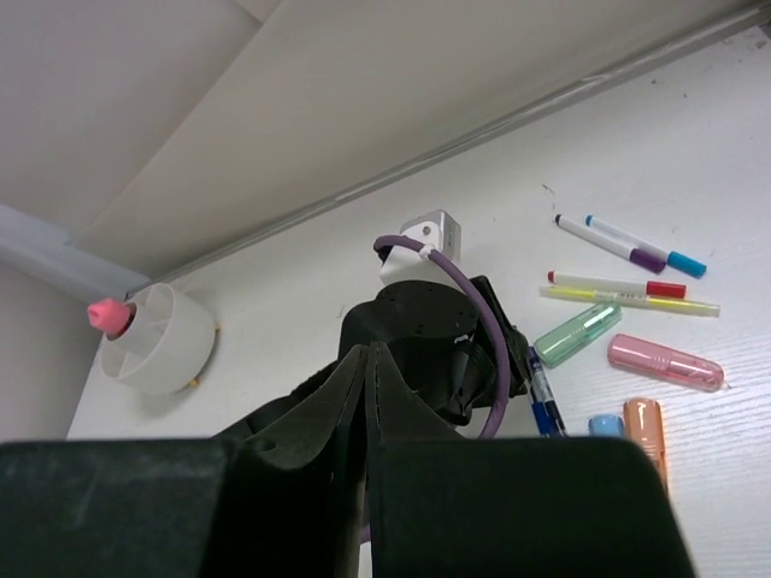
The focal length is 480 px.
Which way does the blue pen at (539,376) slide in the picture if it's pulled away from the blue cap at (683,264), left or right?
left

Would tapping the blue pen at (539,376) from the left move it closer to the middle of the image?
no

